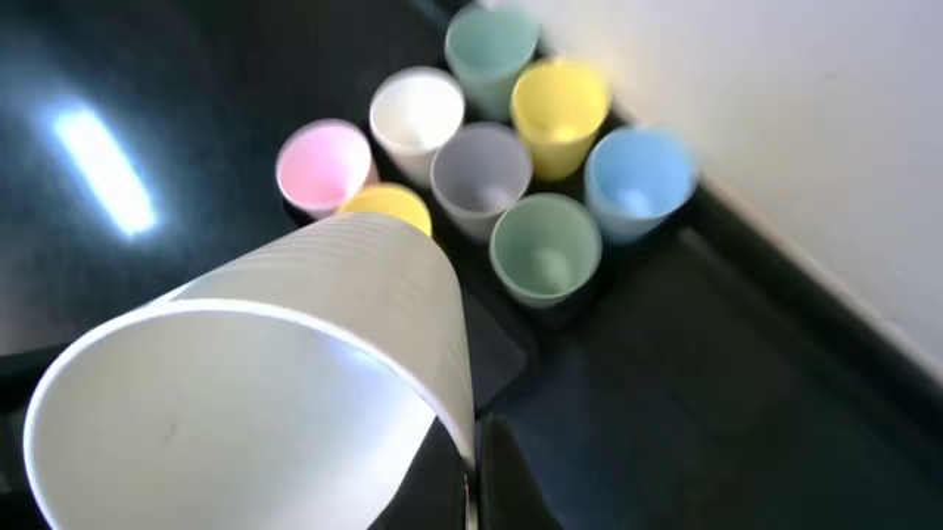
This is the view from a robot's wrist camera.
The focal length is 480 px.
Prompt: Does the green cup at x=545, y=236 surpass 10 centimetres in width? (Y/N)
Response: N

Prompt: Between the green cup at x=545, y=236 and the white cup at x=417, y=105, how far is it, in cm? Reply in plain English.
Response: I'd say 15.7 centimetres.

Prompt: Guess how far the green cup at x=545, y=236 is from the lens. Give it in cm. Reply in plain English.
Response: 39.2 centimetres, roughly.

